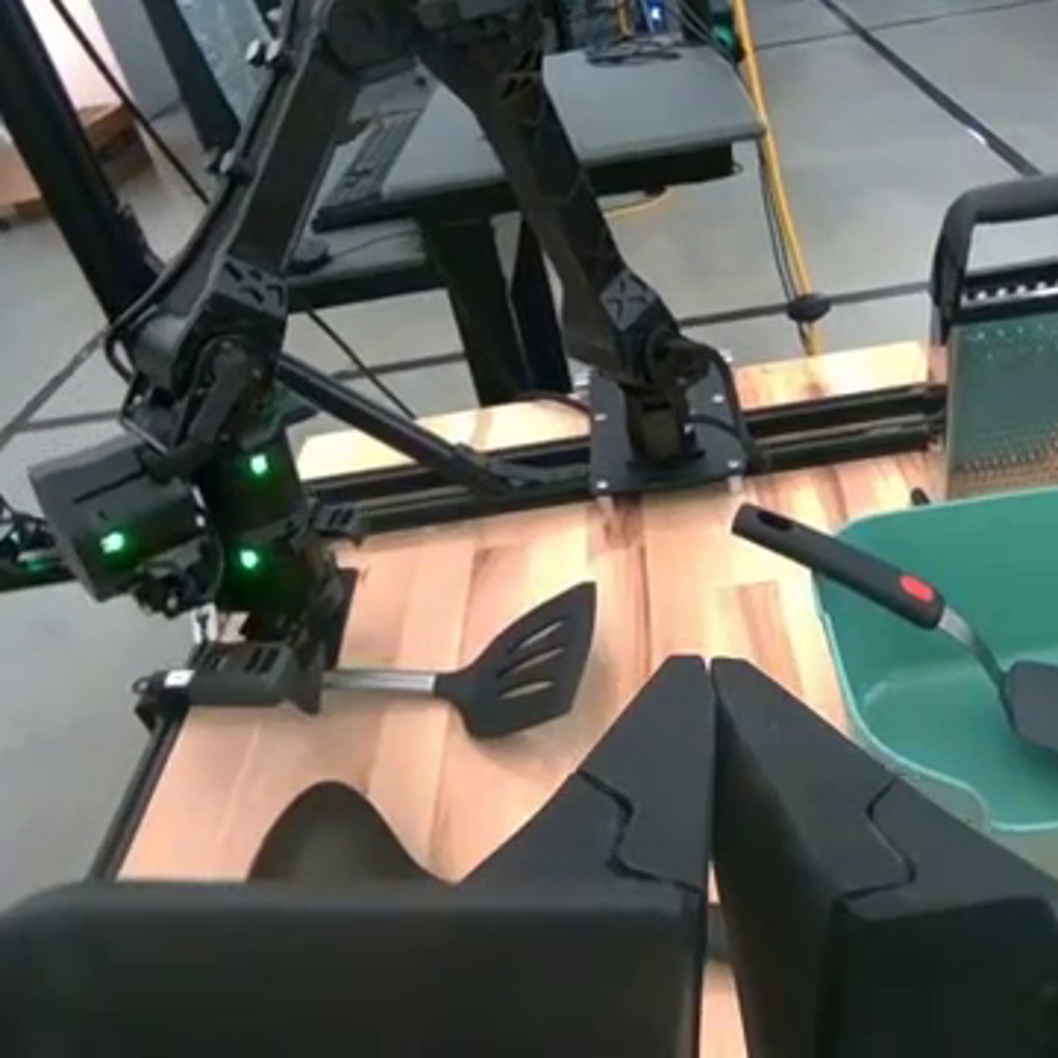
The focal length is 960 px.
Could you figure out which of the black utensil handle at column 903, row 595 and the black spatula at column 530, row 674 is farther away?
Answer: The black spatula is further away.
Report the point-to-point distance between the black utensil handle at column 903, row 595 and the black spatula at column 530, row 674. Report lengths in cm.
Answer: Estimated: 24.4 centimeters.
